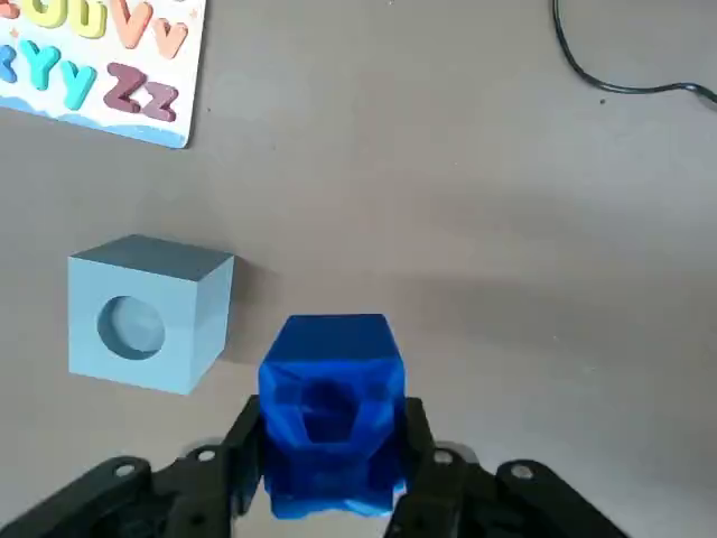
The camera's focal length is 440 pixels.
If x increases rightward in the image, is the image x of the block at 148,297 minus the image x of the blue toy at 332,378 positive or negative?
negative
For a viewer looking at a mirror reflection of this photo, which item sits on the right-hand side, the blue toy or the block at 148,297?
the block
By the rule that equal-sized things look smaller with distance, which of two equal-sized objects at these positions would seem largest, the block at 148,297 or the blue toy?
the blue toy
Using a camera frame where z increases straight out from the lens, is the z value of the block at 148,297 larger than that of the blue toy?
yes
